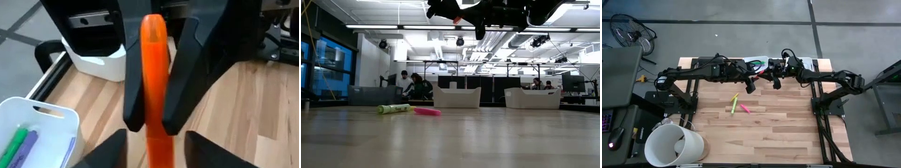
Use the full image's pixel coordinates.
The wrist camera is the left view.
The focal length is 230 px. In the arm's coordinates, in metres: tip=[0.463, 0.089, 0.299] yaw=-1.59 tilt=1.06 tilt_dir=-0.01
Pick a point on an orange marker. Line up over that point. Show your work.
Orange marker: pixel (155, 107)
Going straight down, the gripper lands at: (160, 142)
Offset right in the picture ≈ -0.003 m
Offset up in the picture ≈ 0.003 m
Picture right, in the arm's axes = (cos(yaw), sin(yaw)) = (cos(-1.59), sin(-1.59)) = (-0.019, -1.000)
Picture up, in the arm's axes = (-sin(yaw), cos(yaw)) = (1.000, -0.019)
Move = offset right × picture right + offset up × picture up = -0.003 × (-0.019, -1.000) + 0.003 × (1.000, -0.019) = (0.003, 0.003) m
New position = tip + move = (0.463, 0.089) + (0.003, 0.003) = (0.466, 0.092) m
Length of the move = √(0.003² + 0.003²) = 0.004 m
Already lined up (within 0.02 m)? 0.004 < 0.02, so yes
